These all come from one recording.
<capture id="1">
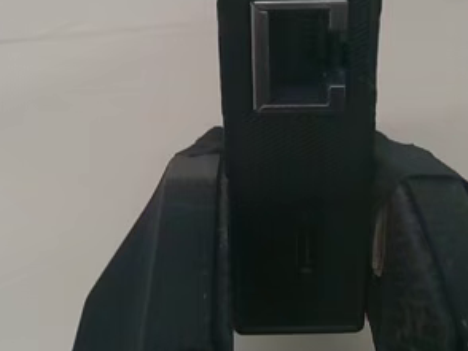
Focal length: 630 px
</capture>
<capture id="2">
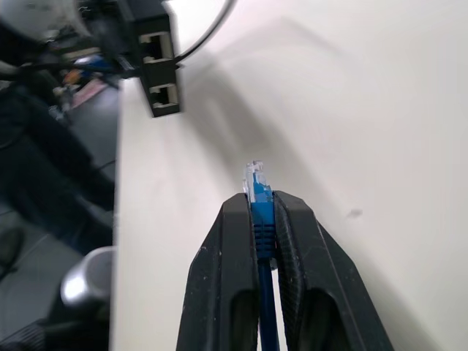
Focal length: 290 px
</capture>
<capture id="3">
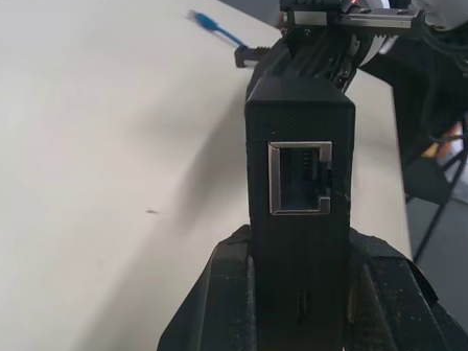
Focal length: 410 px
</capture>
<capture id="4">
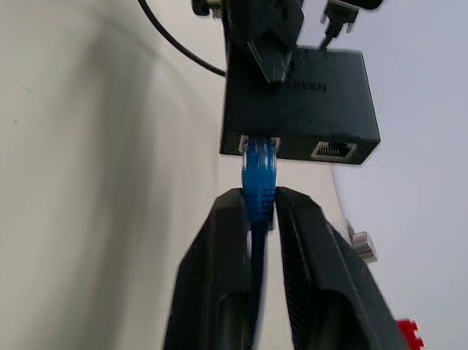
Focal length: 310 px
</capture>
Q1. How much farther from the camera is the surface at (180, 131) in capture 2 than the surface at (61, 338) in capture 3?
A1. 10.5 centimetres.

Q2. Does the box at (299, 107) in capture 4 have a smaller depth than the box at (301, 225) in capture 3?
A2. No.

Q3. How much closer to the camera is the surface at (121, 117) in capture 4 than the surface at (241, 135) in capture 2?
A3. 5.0 centimetres.

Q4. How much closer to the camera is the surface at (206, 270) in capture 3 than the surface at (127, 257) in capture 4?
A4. 7.5 centimetres.

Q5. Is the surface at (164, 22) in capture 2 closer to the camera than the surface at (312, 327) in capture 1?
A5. No.

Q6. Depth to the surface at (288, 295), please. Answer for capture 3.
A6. 8.3 centimetres.

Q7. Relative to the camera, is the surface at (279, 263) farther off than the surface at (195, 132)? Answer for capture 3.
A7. No.

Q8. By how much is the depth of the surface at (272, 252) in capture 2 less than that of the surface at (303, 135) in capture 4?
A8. 2.1 centimetres.

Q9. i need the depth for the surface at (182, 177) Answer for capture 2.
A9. 23.8 centimetres.

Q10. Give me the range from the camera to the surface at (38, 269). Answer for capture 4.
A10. 11.5 centimetres.

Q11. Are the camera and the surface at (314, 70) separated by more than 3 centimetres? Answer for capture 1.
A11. Yes.

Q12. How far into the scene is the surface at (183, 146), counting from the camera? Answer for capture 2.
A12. 25.8 centimetres.

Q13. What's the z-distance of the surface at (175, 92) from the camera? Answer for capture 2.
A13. 17.1 centimetres.

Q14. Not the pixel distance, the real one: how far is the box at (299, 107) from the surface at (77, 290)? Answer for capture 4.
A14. 11.3 centimetres.

